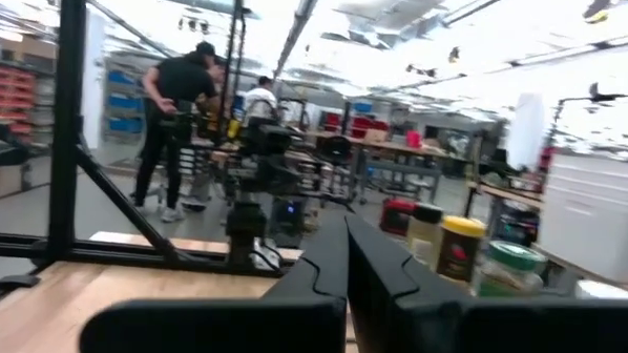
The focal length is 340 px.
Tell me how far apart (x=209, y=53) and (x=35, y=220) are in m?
2.065

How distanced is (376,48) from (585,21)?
8.975ft

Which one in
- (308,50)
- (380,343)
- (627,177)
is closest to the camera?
(380,343)

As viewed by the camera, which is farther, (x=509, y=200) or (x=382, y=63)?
(x=382, y=63)

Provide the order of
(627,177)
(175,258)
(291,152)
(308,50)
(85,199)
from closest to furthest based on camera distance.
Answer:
(291,152) < (175,258) < (627,177) < (85,199) < (308,50)

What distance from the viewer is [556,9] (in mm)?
4088

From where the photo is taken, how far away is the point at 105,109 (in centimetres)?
546.0

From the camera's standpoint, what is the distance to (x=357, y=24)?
556.5 cm

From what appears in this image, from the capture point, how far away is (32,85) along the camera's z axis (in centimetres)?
425.2

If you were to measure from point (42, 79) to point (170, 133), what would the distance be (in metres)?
3.444

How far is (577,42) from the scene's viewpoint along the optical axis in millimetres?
4270

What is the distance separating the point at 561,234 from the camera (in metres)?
1.126

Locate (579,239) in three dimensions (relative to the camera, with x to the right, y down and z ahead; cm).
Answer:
(82.8, 19.5, 106.3)

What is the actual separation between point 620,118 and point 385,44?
3329 mm

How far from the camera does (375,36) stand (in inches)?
221.38

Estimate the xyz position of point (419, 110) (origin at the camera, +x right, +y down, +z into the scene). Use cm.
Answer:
(176.3, -110.0, 571.1)

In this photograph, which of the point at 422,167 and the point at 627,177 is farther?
the point at 422,167

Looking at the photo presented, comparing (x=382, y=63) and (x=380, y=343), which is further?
(x=382, y=63)

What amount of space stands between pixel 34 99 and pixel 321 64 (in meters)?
4.063

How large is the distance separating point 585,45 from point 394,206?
3.055 m

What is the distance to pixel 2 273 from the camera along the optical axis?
2.010ft

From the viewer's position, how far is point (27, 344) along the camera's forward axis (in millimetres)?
455

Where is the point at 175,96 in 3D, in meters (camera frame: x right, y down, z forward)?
(-1.190, -0.692, 2.916)
